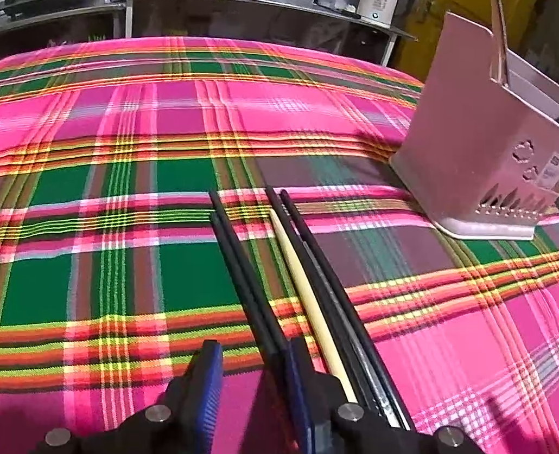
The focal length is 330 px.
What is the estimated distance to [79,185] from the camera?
0.173m

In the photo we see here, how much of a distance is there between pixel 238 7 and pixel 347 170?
4.562ft

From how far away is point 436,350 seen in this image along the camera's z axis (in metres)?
0.145

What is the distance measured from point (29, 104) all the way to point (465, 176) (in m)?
0.370

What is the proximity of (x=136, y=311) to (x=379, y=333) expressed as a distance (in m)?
0.110

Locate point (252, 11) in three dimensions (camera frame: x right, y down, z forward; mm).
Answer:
(-101, -976, 1273)

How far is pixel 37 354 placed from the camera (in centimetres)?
10.1

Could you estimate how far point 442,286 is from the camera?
177 mm

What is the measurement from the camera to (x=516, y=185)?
0.651 ft

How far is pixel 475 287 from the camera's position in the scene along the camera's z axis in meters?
0.184

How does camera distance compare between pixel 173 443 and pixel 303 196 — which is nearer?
pixel 173 443

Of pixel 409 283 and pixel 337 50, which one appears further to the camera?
pixel 337 50

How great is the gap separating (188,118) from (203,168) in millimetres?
69

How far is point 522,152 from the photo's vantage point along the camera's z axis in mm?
173

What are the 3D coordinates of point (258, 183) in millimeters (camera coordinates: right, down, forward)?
(-13, -27, 206)

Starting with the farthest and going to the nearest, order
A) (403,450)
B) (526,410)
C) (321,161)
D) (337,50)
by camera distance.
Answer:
(337,50) > (321,161) > (526,410) > (403,450)

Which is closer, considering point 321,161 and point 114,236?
point 114,236

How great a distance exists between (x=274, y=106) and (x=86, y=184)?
18.1cm

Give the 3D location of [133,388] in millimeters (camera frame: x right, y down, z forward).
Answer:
(-54, 59, 105)

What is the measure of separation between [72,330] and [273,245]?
0.105m

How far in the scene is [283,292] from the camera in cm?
15.2

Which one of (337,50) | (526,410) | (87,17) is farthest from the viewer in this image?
(337,50)

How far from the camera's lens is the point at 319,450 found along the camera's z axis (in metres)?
0.065
